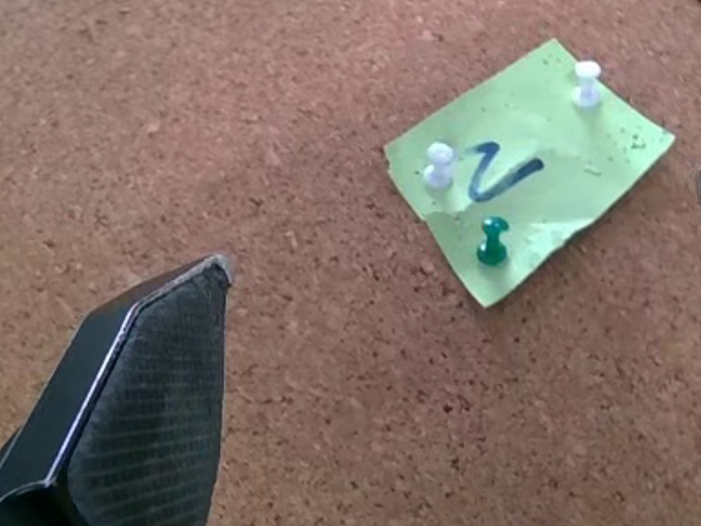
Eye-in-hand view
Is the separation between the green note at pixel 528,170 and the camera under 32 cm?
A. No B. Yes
B. Yes

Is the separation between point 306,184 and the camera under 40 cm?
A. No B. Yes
B. Yes

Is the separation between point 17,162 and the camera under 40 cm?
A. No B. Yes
B. Yes

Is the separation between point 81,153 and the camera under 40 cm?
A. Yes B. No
A. Yes

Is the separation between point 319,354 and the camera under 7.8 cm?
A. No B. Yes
A. No

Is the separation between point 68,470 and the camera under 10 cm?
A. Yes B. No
A. Yes

